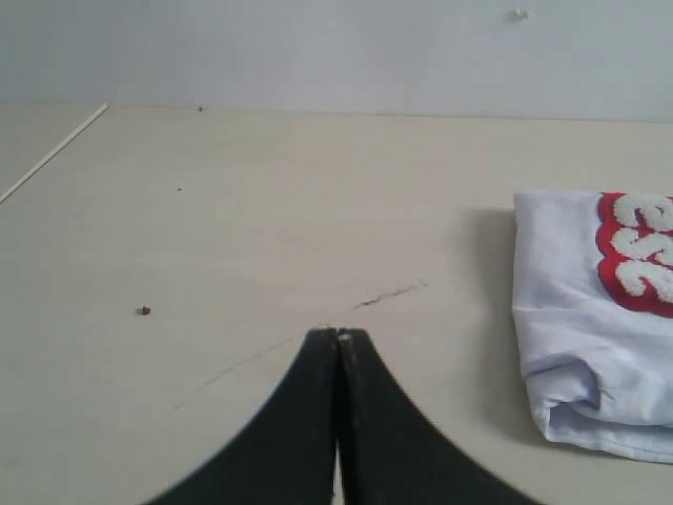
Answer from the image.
* **nearer to lens (the T-shirt at pixel (590, 348) / the small red crumb at pixel (143, 311)):** the T-shirt
* **nearer to lens (point (561, 204) / point (23, 389)):** point (23, 389)
* **nearer to lens (point (491, 451) / the scratch at pixel (387, 296)):** point (491, 451)
* **nearer to lens (point (150, 489) / point (392, 214)):** point (150, 489)
* **nearer to lens (point (97, 345) / point (579, 207)):** point (97, 345)
* **true distance point (392, 214) to the T-shirt at pixel (590, 348):** 0.217m
* **line length the scratch at pixel (387, 296) to the small red crumb at pixel (143, 311):** 0.179m
* **Euclidean distance point (150, 489) to point (23, 389):** 0.115m
